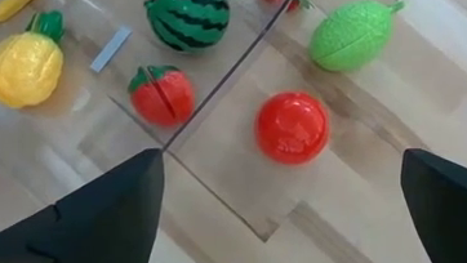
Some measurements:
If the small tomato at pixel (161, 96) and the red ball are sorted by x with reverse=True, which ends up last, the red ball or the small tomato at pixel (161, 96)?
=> the small tomato
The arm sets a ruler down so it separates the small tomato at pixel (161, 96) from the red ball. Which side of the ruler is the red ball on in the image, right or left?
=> right
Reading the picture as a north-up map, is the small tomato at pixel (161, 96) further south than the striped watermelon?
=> yes
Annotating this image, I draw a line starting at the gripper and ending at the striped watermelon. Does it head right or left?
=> left
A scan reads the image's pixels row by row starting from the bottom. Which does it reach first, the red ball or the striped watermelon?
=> the red ball
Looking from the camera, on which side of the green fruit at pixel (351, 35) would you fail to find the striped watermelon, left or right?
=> right
